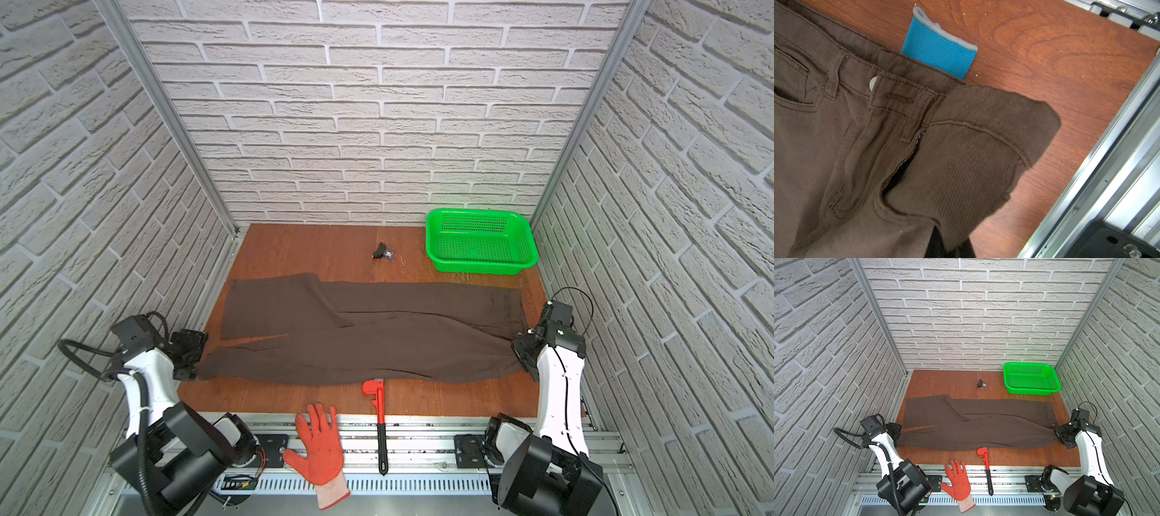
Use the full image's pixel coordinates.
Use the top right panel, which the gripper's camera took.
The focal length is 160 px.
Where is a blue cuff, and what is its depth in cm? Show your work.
Pixel: (940, 44)
Endpoints: (908, 29), (974, 58)
Span in the image = sqrt((974 - 908)^2 + (58 - 29)^2) = 72 px
Real span: about 7.2 cm
Distance from the camera = focal length * real span / span in the image = 160 * 7.2 / 72 = 16.0 cm
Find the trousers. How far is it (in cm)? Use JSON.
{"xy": [829, 156], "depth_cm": 21.3}
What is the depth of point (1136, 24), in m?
0.151
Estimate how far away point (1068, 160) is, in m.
0.169
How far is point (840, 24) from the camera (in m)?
0.175
